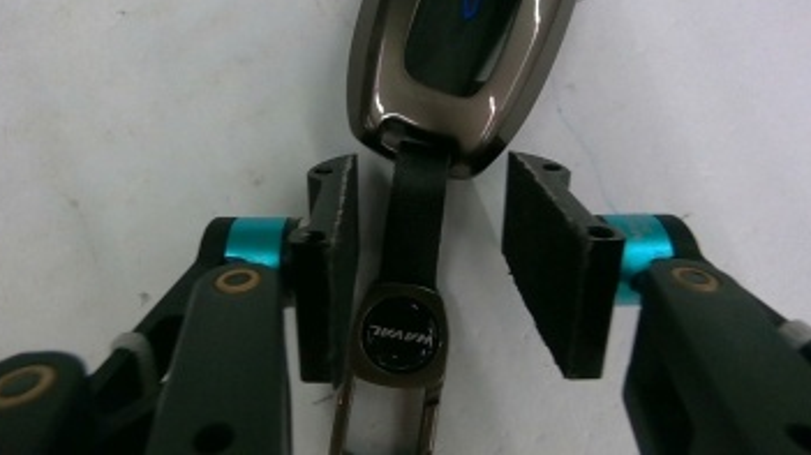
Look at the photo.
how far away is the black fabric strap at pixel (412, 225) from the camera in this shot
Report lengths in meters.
0.095 meters or so.
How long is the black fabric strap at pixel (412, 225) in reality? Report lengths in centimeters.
Looks like 2.7 centimeters.
